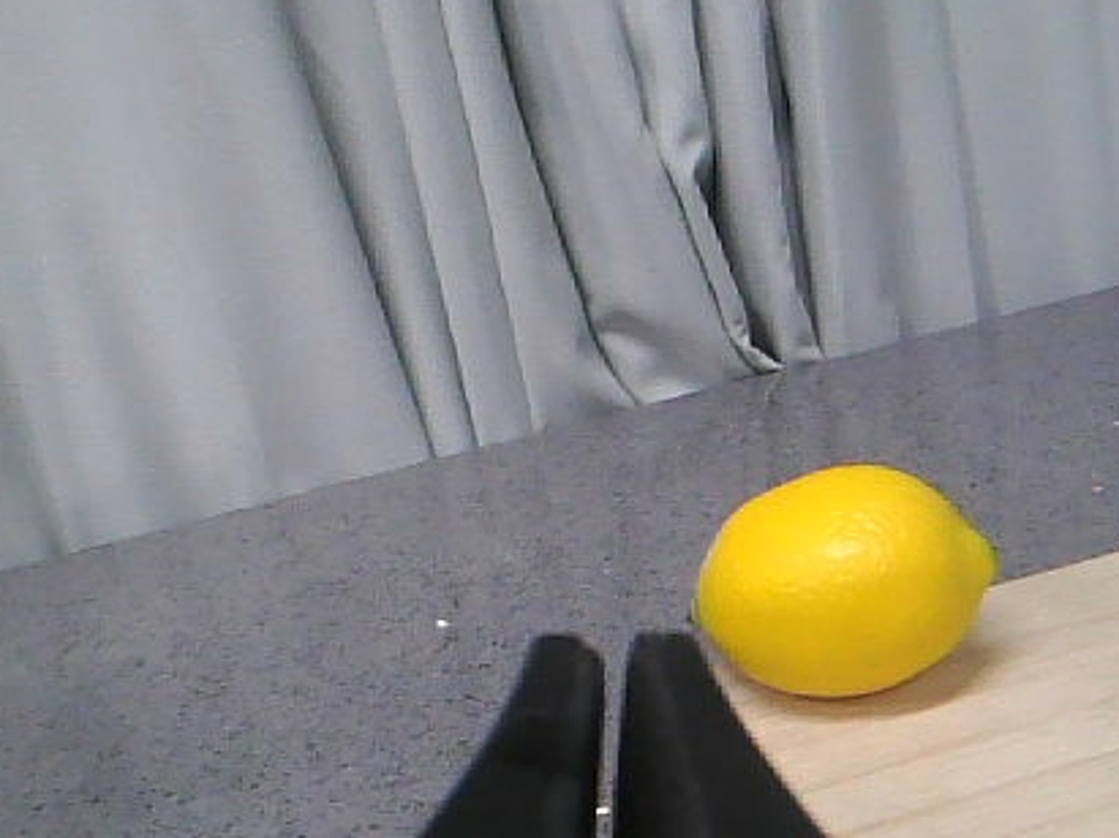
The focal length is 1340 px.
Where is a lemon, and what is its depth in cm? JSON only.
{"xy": [850, 572], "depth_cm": 37.6}
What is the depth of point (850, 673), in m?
0.38
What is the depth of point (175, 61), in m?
0.65
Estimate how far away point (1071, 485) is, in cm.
56.4
